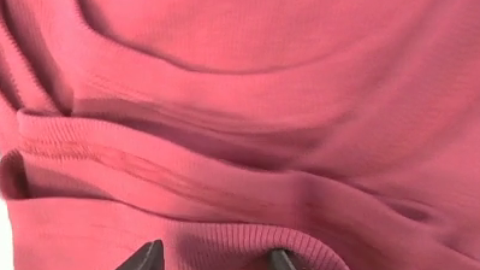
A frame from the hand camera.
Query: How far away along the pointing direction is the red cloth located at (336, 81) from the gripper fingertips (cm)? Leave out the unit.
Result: 4.0
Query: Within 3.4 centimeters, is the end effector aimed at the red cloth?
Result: No
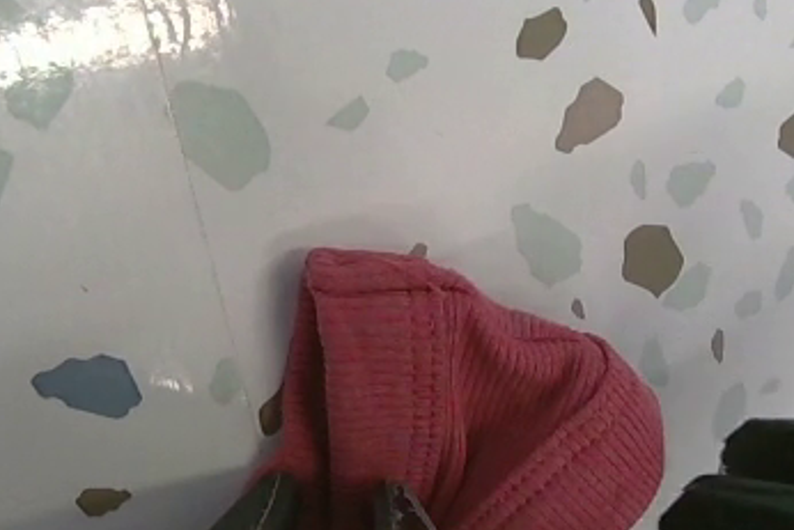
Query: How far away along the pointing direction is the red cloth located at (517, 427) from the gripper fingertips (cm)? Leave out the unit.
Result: 0.8
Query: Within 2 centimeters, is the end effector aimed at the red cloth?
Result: No
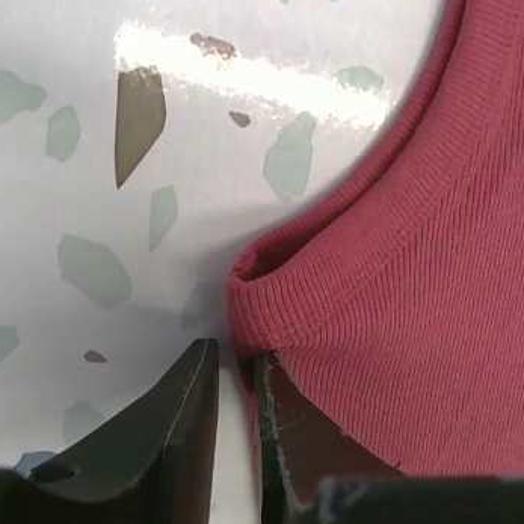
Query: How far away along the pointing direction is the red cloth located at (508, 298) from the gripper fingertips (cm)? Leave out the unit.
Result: 2.9
